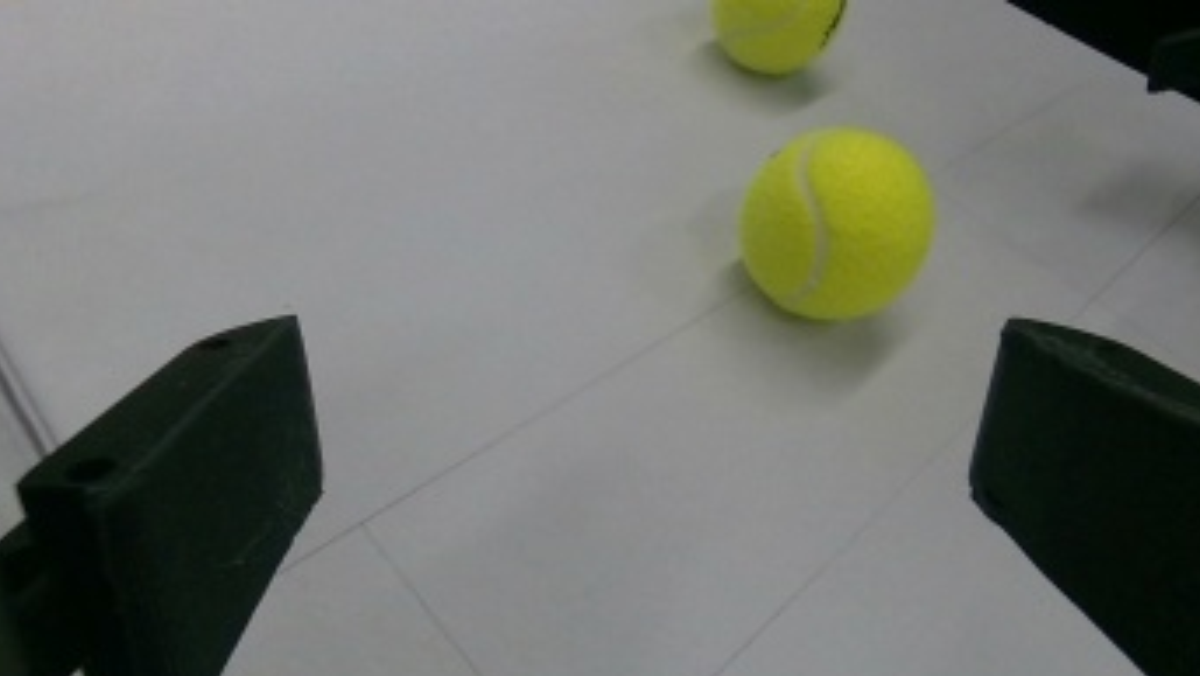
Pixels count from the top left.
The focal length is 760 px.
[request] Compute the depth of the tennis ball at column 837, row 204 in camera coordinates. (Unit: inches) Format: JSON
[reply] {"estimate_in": 9.5}
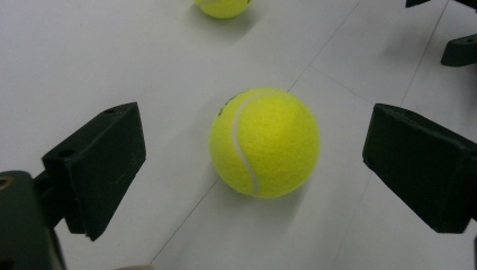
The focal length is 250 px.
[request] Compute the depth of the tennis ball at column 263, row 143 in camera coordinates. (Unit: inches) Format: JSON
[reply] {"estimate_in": 4.8}
